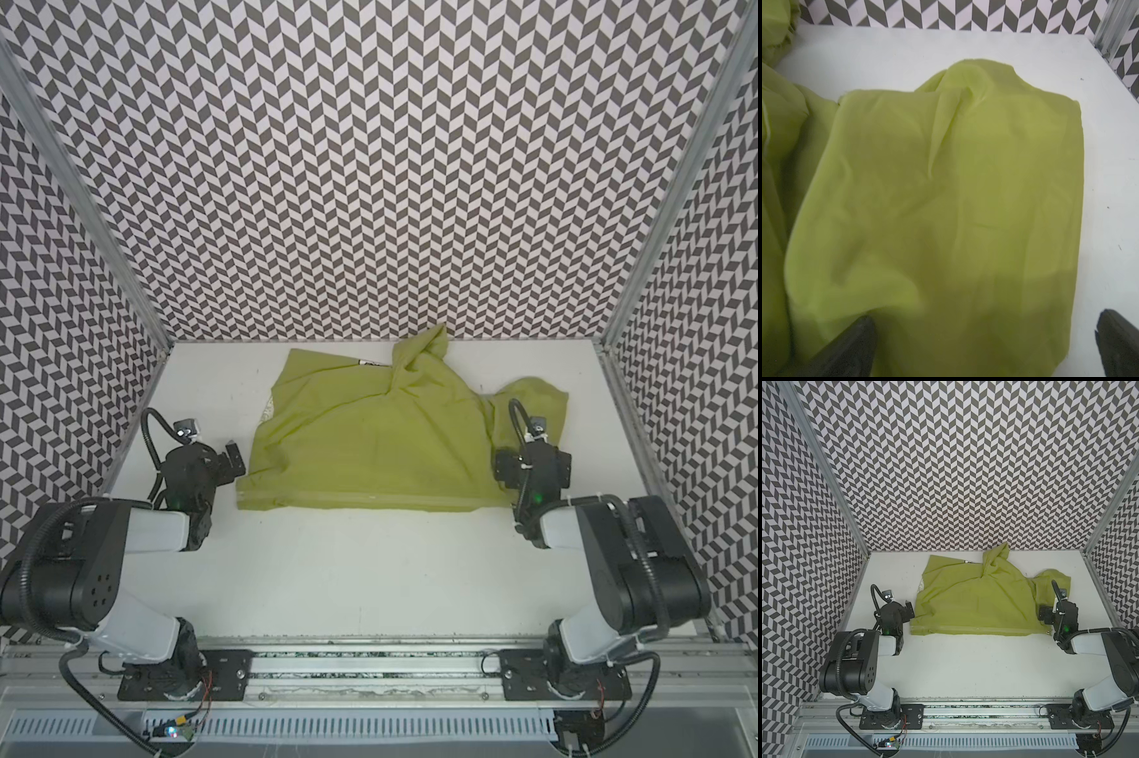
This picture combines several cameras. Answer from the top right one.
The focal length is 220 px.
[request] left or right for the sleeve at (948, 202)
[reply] To bring the tool in line with the sleeve at (948, 202), nudge it left.
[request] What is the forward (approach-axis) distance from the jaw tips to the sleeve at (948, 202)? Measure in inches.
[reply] In the gripper's forward direction, the gap from the tips to the sleeve at (948, 202) measures 3 inches.
